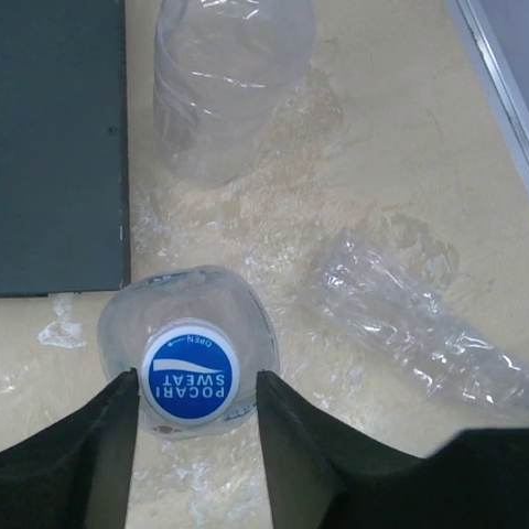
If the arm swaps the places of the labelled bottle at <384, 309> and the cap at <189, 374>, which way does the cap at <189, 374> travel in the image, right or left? right
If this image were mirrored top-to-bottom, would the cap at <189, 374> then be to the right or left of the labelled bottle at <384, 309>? left
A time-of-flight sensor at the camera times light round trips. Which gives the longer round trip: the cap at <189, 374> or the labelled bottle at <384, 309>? the labelled bottle
